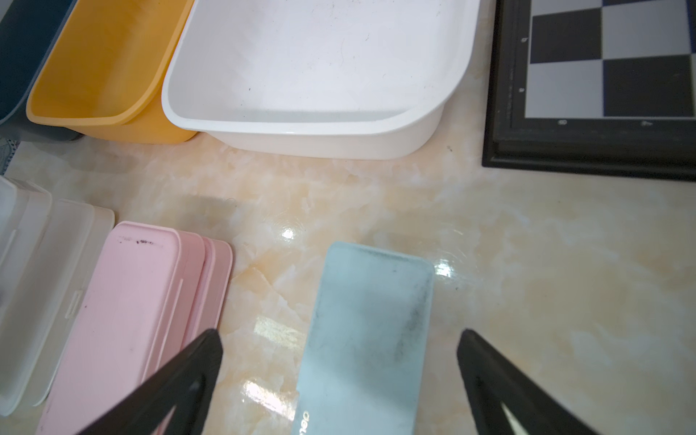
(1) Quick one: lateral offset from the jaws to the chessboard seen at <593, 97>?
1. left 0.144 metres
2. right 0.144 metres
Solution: 2. right 0.144 metres
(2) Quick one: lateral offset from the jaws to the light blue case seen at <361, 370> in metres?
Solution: right 0.010 metres
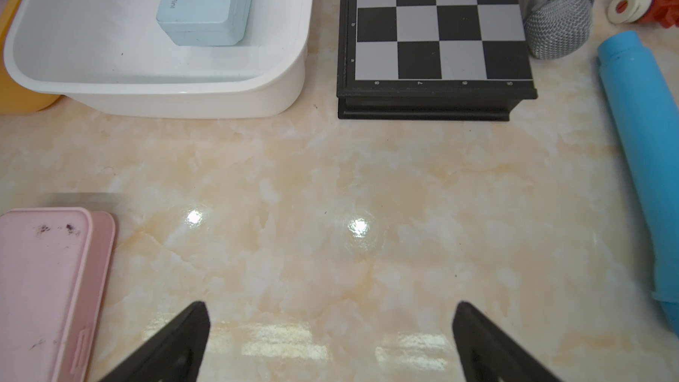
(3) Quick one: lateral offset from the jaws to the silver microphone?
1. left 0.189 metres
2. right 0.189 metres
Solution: 2. right 0.189 metres
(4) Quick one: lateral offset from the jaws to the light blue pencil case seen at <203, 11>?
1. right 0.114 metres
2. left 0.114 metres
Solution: 2. left 0.114 metres
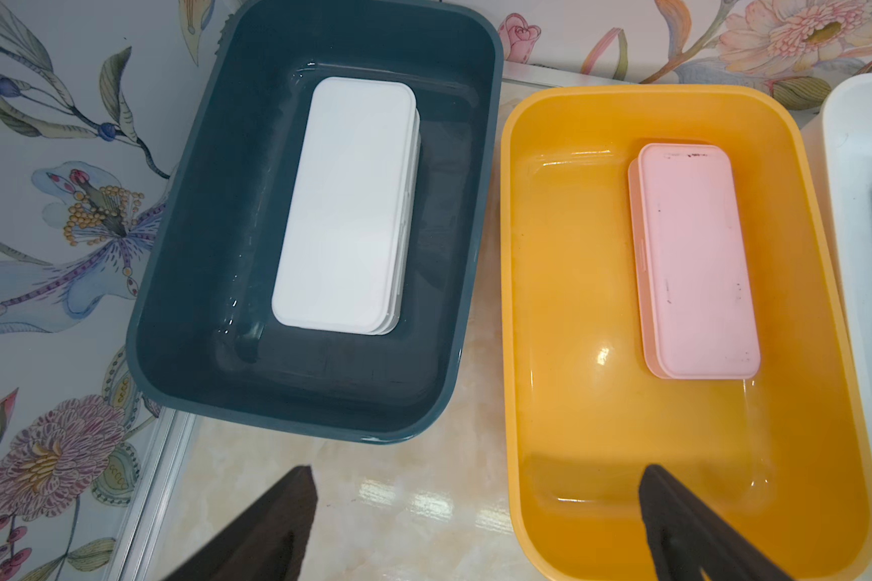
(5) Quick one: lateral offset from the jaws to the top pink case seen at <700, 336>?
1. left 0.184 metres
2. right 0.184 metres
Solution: 2. right 0.184 metres
